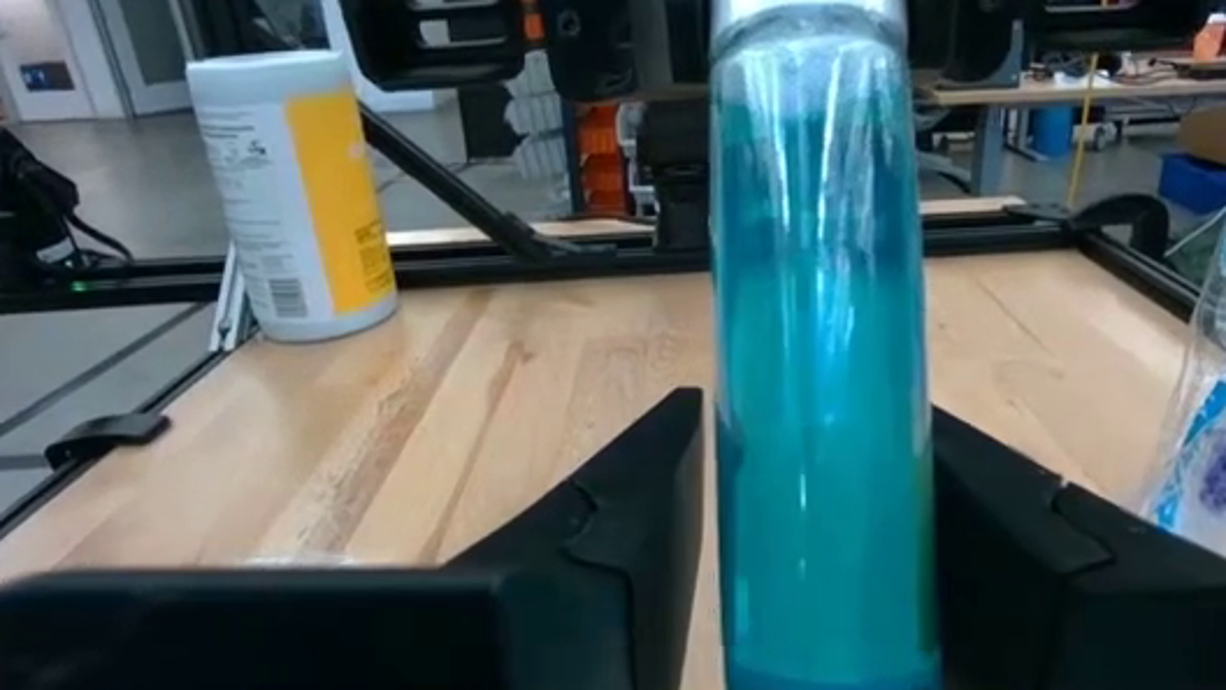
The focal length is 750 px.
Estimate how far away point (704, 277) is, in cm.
68.1
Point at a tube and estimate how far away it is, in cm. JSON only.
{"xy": [820, 307], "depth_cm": 7.7}
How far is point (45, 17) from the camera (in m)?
4.364
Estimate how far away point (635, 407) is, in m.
0.475
